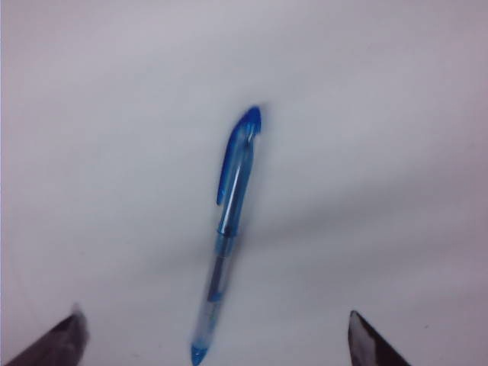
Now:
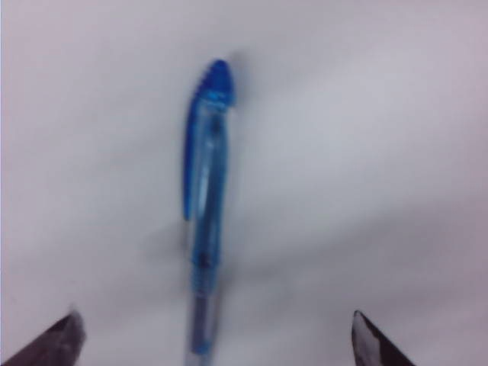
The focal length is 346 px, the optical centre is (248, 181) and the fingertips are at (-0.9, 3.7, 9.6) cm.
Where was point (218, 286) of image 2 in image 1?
[235, 248]
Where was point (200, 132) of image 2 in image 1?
[237, 147]
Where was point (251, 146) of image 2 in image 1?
[268, 159]
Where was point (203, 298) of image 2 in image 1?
[221, 258]
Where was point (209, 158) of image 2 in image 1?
[240, 164]
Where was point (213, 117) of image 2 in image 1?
[246, 139]
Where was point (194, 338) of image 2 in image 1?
[210, 289]
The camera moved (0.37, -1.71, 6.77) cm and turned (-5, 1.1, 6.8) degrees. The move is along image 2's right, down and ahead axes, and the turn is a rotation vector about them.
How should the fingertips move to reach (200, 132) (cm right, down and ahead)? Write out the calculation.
Same point in image 1: (237, 147)
Lens distortion: small
Corrected for the turn = (237, 147) rotated by (5, -1.1, -6.8) degrees = (224, 118)
Shift in x = 224 − 200 = 24 px
Pixels from centre = 224 − 248 = -24 px
Depth = (focal length × move right − pixels from centre × move ahead) / shift = (346 × 0.37 − (-24) × 6.77) / 24 = (128.02 − (-162.48)) / 24 = 290.5 / 24 = 12.1 cm
Right of the camera = (x − centre x) × depth / focal length = (200 − 248) × 12.1 / 346 = -1.7 cm
Down from the camera = (y − centre y) × depth / focal length = (132 − 181) × 12.1 / 346 = -1.7 cm
From the fingertips = (right, down, depth) − fingertips = (-1.7, -1.7, 12.1) − (-0.9, 3.7, 9.6) = (-0.8, -5.4, 2.5) cm
Would closing now pinch that exact spot? no
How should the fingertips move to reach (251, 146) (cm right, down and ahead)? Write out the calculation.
Same point in image 1: (268, 159)
Lens distortion: small
Corrected for the turn = (268, 159) rotated by (5, -1.1, -6.8) degrees = (257, 127)
Shift in y = 127 − 146 = -19 px
Pixels from centre = 127 − 181 = -54 px
Depth = (focal length × move down − pixels from centre × move ahead) / shift = (346 × (-1.71) − (-54) × 6.77) / (-19) = (-591.66 − (-365.58)) / (-19) = -226.08 / (-19) = 11.9 cm
Right of the camera = (x − centre x) × depth / focal length = (251 − 248) × 11.9 / 346 = 0.1 cm
Down from the camera = (y − centre y) × depth / focal length = (146 − 181) × 11.9 / 346 = -1.2 cm
From the fingertips = (right, down, depth) − fingertips = (0.1, -1.2, 11.9) − (-0.9, 3.7, 9.6) = (1.0, -4.9, 2.3) cm
Would closing now pinch that exact spot? no
